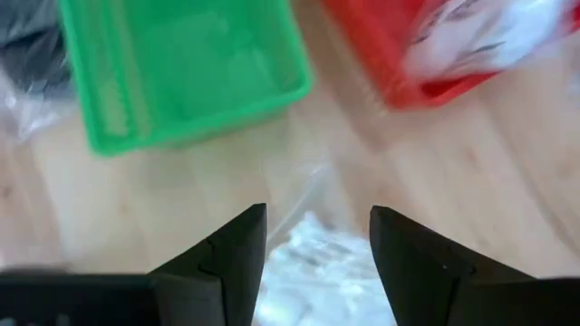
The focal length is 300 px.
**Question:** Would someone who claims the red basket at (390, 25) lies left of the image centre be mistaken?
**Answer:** Yes

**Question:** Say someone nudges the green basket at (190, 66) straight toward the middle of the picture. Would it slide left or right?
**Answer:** Right

